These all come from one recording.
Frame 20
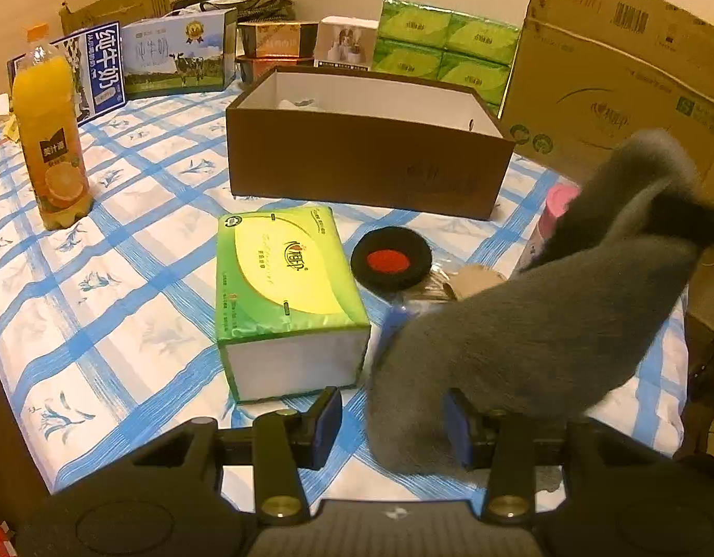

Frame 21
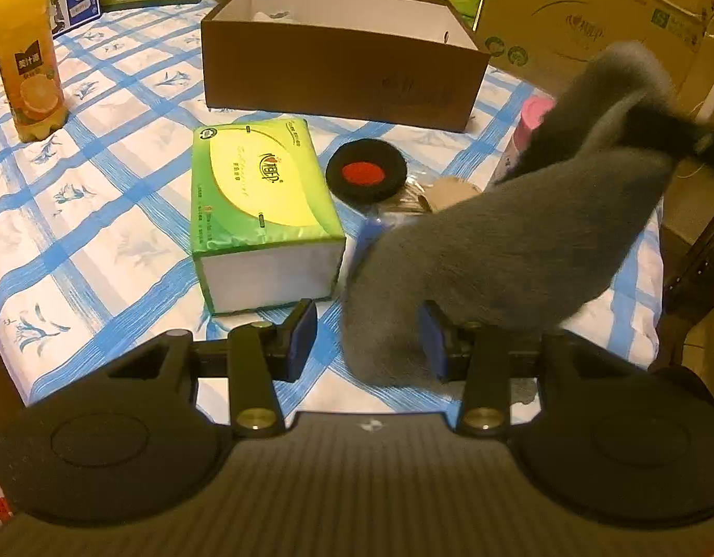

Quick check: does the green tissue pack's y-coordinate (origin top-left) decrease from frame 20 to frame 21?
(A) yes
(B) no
(A)
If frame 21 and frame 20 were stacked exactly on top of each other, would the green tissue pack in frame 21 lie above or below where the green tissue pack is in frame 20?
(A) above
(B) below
(A)
